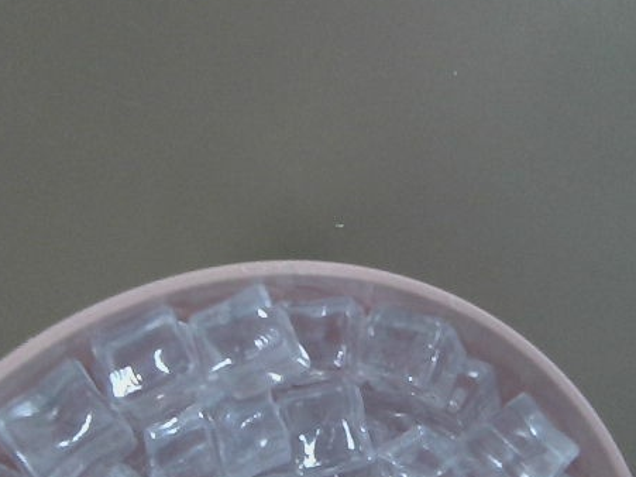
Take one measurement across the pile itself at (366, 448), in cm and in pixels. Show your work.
Actual size ≈ 14.4 cm
Edge pixels: (3, 448), (576, 448)
Size in pixels = 576 - 3 = 573 px
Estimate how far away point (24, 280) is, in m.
0.223
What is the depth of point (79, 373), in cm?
15.6
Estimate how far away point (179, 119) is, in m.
0.236
